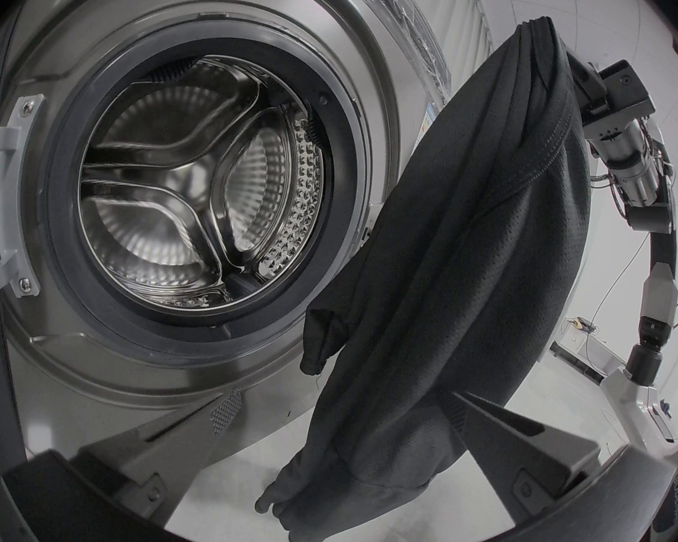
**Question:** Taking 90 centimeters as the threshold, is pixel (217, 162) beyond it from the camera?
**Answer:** no

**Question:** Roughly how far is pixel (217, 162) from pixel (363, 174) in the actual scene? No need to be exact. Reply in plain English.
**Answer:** The distance is about 32 centimeters.

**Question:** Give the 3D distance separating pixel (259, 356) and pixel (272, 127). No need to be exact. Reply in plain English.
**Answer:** Approximately 46 centimeters.

